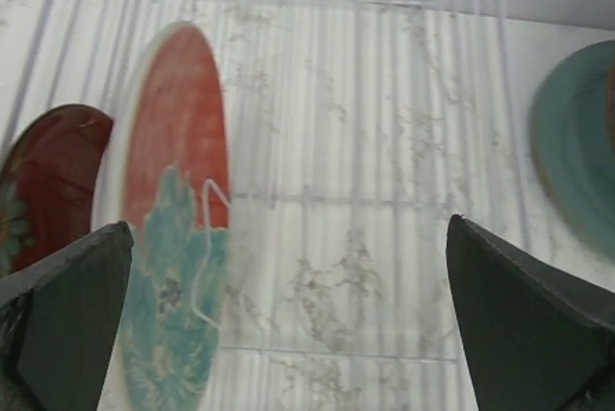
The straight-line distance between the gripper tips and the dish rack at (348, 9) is 39 cm.
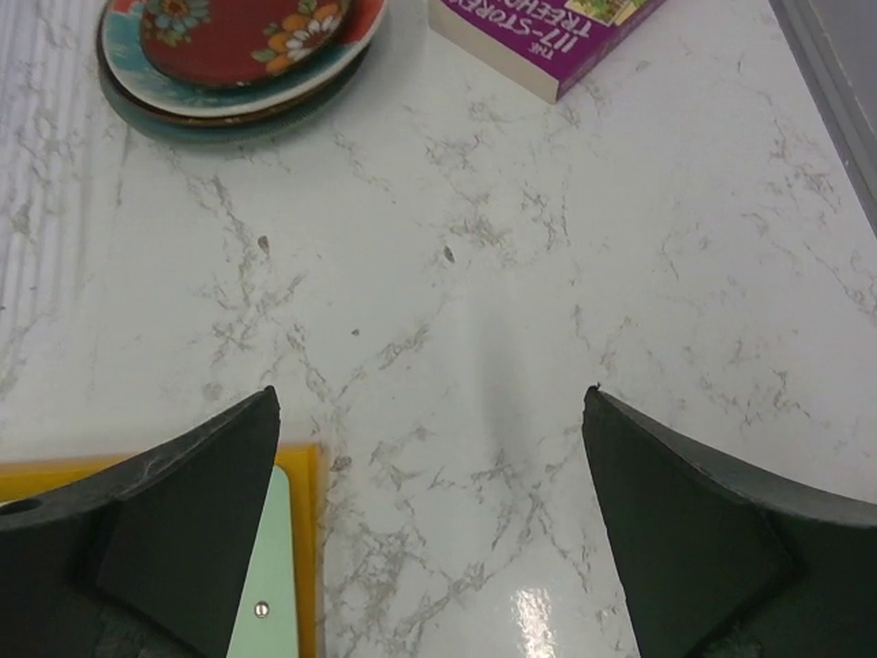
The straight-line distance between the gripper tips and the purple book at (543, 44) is 34 cm.
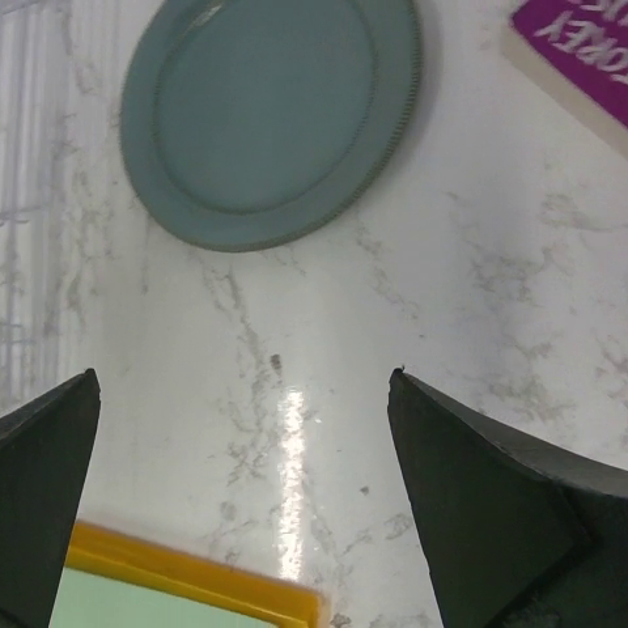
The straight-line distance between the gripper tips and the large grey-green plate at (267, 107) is 26 cm.
